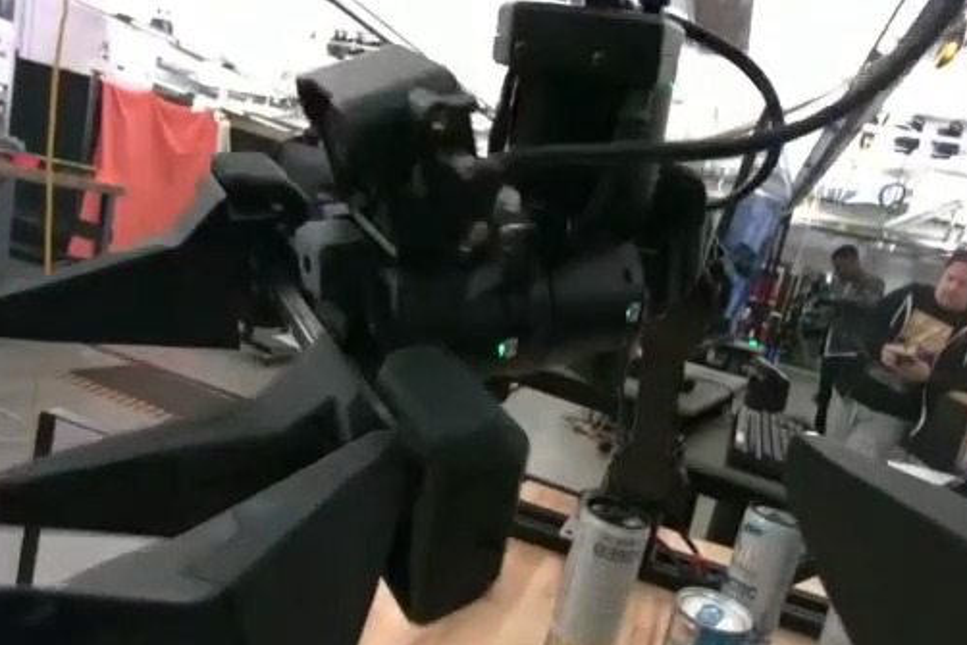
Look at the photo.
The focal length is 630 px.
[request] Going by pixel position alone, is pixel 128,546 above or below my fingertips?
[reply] below
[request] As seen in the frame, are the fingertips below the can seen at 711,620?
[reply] no
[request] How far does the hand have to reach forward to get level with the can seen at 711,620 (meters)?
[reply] 0.229 m
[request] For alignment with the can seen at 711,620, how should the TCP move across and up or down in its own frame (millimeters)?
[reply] 103 mm right, then 253 mm down
